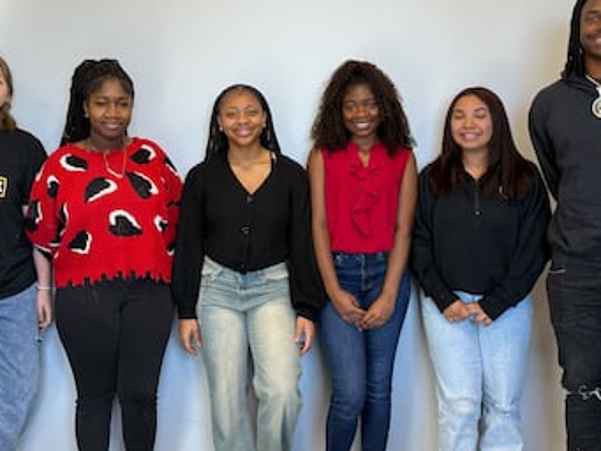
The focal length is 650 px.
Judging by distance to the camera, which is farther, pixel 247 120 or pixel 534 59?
pixel 534 59

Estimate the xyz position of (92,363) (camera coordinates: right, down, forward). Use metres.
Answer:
(-0.69, 0.46, 2.14)

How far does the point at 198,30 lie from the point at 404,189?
983 mm

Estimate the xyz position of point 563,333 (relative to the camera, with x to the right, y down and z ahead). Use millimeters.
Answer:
(843, 345, 2206)

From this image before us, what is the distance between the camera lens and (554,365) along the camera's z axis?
2.69 meters

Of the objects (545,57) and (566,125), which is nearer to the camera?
(566,125)

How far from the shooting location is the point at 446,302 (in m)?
2.25

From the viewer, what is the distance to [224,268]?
7.26 feet

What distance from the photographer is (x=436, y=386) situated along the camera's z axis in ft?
8.27

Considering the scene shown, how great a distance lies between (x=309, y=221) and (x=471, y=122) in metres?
0.63

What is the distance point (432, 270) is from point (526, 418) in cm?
85

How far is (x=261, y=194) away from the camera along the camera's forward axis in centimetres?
218

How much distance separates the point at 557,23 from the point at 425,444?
1.72m

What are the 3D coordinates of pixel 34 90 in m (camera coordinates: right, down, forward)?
(-1.02, -0.52, 2.39)

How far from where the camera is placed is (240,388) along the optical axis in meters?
2.25

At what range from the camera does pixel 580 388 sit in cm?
221

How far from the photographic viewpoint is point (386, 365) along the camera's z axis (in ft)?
7.58

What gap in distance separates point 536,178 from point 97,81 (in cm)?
152

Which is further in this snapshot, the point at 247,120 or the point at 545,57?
the point at 545,57

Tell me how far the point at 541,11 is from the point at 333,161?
3.37 ft

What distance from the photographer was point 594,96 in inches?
82.5
